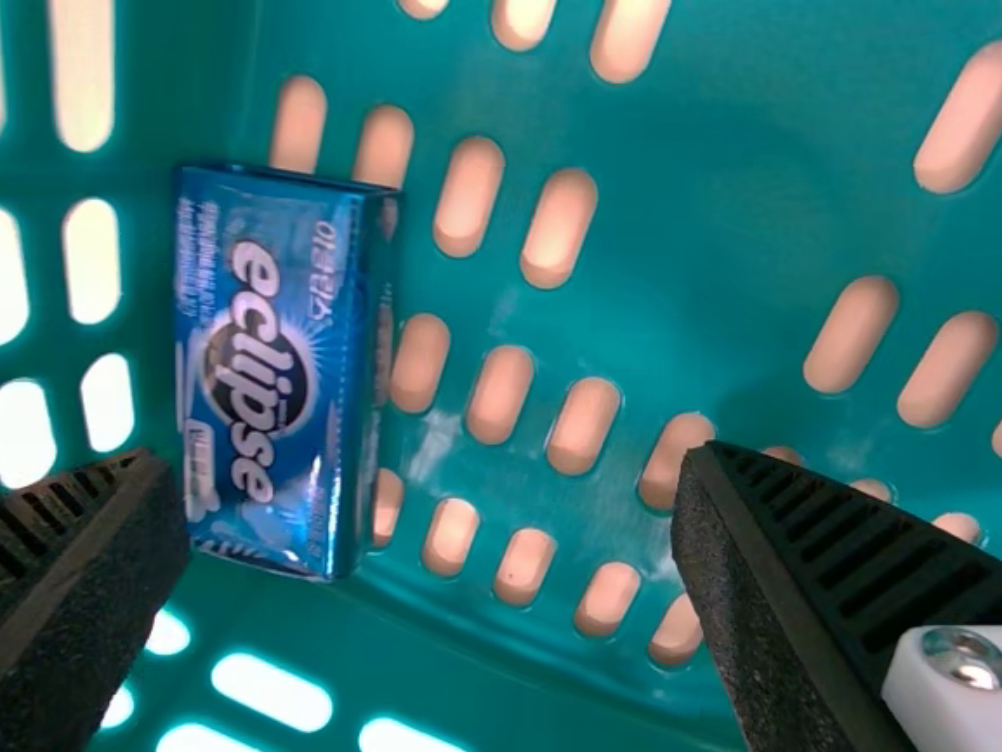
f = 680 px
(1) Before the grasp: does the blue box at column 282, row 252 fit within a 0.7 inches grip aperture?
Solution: No.
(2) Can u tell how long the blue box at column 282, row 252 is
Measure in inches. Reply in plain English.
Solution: Roughly 3.1 inches.
